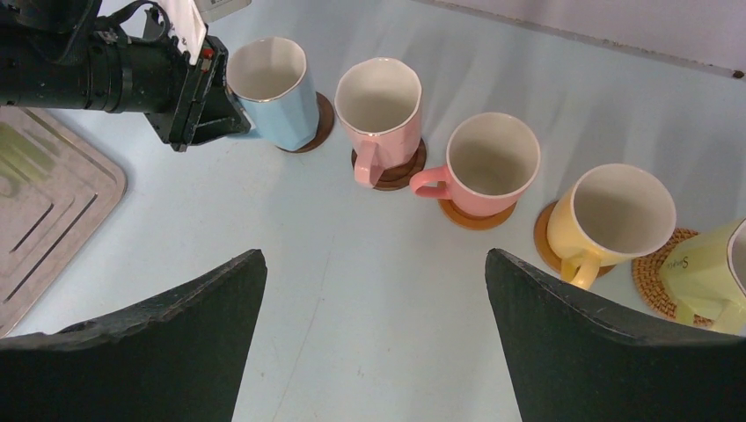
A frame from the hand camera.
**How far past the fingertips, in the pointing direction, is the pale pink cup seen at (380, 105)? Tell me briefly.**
Still 10.2 inches.

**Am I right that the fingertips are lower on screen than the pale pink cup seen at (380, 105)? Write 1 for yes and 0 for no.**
1.

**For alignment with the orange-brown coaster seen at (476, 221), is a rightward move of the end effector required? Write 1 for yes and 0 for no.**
1

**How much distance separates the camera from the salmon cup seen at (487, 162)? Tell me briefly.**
It's 15.9 inches away.

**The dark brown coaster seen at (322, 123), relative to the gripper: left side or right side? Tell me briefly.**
Looks like left.

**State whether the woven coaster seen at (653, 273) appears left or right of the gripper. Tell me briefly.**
Right, that's it.

